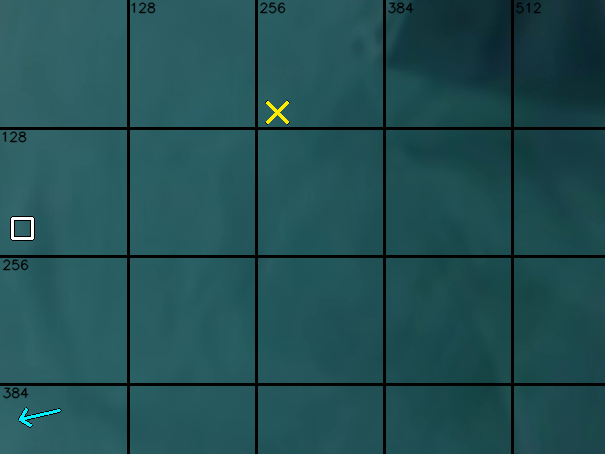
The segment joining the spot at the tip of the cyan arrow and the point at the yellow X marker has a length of 3.8 inches.
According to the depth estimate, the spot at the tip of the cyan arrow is 11.1 inches from the camera.
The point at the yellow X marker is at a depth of 10.7 inches.
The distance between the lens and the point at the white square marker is 11.9 inches.
